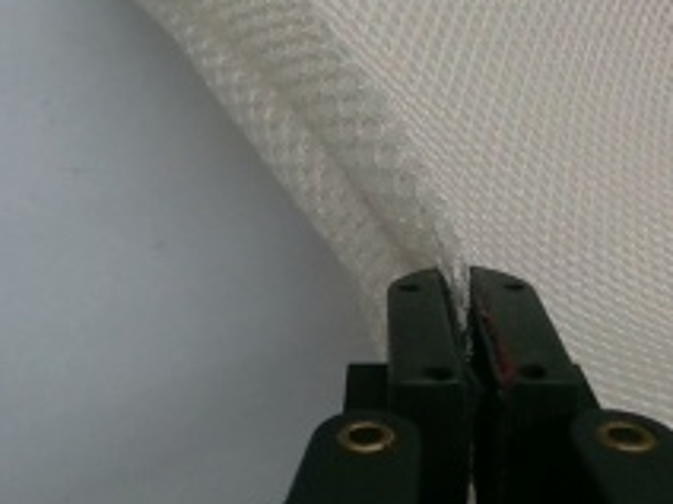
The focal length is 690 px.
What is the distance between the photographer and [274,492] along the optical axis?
0.472 feet

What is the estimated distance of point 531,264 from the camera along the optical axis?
0.17 metres

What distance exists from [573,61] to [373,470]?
169 millimetres

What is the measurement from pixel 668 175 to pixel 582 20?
0.176ft

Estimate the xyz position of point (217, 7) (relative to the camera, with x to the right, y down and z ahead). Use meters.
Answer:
(-0.025, -0.053, 0.154)

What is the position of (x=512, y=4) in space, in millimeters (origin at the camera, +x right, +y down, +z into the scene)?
(51, -72, 201)

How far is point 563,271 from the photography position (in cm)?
17.5

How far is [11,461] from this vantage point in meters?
0.14

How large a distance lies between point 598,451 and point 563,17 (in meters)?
0.17

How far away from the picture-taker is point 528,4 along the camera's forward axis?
0.20 m

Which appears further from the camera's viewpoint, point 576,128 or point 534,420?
point 576,128

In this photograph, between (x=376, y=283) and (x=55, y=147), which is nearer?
(x=376, y=283)

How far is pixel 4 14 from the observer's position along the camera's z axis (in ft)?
0.69

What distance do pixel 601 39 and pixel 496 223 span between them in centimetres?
7.4

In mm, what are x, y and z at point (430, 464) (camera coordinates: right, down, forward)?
(11, 25, 79)

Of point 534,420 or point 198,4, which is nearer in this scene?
point 534,420

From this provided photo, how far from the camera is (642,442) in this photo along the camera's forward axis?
70 millimetres

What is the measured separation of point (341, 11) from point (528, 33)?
0.06 metres

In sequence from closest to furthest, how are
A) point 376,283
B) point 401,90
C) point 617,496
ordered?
point 617,496, point 376,283, point 401,90

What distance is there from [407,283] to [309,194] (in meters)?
0.04

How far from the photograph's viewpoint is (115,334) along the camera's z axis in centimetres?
16.0

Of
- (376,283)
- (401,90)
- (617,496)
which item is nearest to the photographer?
(617,496)

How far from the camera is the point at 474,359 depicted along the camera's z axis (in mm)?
97
